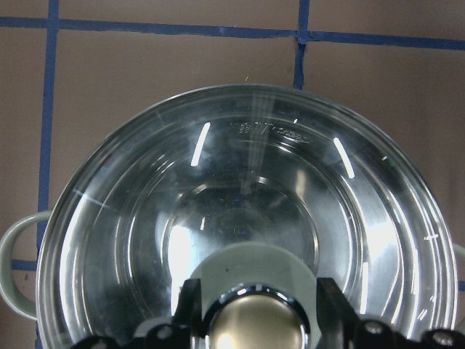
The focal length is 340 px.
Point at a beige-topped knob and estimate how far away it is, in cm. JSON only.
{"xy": [254, 332], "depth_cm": 13.9}
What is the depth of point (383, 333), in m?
0.106
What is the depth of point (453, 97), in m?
0.331
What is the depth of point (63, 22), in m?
0.327
